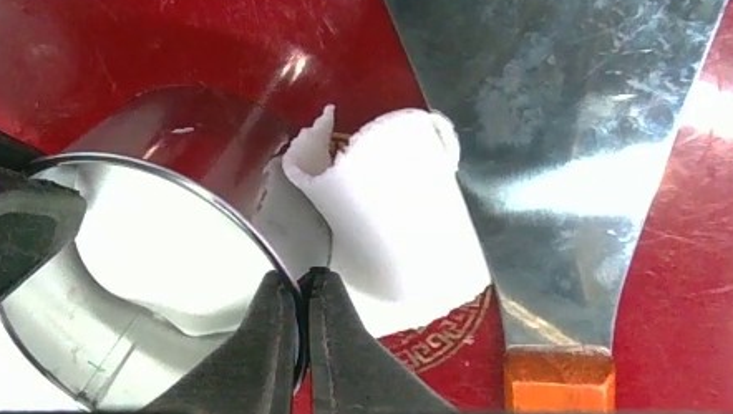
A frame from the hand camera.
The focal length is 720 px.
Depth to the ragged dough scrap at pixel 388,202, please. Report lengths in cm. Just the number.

14.3

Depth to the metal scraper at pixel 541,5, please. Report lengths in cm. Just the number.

12.5

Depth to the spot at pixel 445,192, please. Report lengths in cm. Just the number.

14.5

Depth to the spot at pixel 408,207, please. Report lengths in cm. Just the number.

14.4

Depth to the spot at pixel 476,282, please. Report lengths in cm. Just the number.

15.6

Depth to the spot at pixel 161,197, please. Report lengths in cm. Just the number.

14.2

